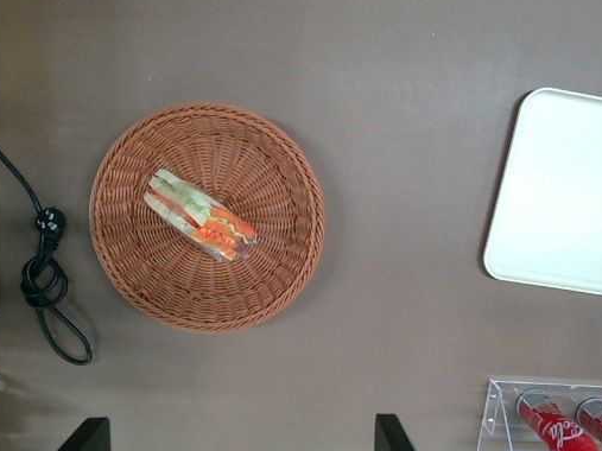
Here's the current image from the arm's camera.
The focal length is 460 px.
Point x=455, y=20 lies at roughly 59 centimeters from the camera.
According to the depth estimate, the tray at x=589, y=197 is 63 centimeters from the camera.
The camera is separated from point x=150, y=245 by 62 centimeters.
